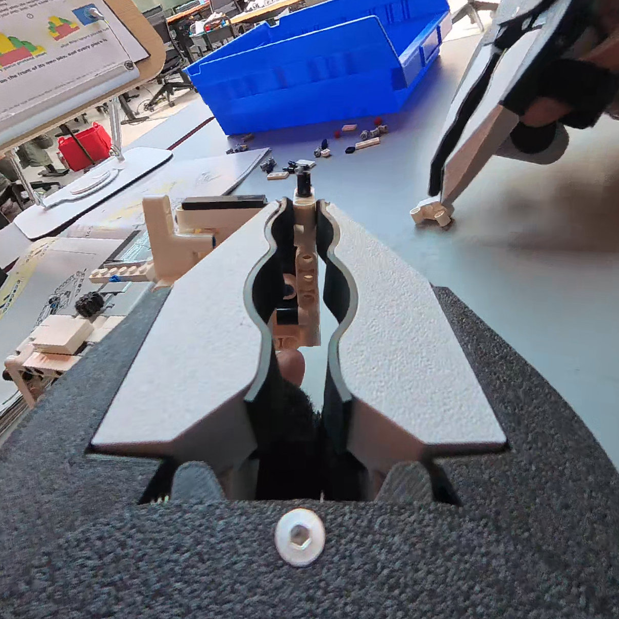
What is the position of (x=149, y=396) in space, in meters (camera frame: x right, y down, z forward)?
(-0.028, 0.014, 0.074)

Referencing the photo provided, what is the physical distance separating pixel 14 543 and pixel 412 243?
247 millimetres

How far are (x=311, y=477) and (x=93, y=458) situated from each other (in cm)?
9.8

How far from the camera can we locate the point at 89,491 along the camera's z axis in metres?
0.062

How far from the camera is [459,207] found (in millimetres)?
277

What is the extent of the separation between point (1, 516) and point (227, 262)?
6.3 centimetres

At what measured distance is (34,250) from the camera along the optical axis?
1.352 feet

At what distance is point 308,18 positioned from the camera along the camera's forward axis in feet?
1.851

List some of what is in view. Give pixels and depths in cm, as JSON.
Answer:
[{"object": "white sub-assembly", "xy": [306, 271], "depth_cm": 13.9}, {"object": "blue bin", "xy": [321, 65], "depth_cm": 41.4}]

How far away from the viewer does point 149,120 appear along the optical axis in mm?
4497

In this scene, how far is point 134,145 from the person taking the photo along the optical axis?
0.716 meters

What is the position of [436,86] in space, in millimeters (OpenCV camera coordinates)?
(149, -263, 444)

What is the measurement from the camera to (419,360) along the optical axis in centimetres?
8.1

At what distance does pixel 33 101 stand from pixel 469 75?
473 millimetres

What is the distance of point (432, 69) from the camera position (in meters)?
0.489
